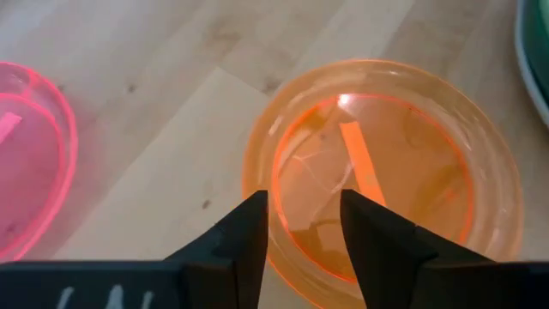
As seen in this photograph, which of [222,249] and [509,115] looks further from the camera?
[509,115]

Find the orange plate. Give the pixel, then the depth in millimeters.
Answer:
(387,172), 168 millimeters

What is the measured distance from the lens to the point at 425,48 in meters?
0.200

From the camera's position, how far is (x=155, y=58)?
0.651ft

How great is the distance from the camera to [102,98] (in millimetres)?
188

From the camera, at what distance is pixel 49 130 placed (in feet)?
0.588

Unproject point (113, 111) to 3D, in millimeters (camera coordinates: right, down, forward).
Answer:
(-109, -31, 184)

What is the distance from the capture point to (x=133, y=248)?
0.509 feet

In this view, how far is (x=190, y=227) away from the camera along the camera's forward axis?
0.522 feet

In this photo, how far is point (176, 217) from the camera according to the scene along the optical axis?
161 mm

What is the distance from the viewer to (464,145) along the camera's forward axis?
0.570ft

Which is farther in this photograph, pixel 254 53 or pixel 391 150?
pixel 254 53

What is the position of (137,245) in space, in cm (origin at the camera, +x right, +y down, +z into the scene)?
(-7.9, 4.9, 15.6)

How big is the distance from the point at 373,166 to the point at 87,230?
17.2cm

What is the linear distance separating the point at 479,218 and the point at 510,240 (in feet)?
0.064

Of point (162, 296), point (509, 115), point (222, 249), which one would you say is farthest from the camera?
point (509, 115)

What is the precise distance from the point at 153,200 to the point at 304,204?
8.9cm

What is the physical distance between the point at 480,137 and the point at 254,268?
0.173 metres
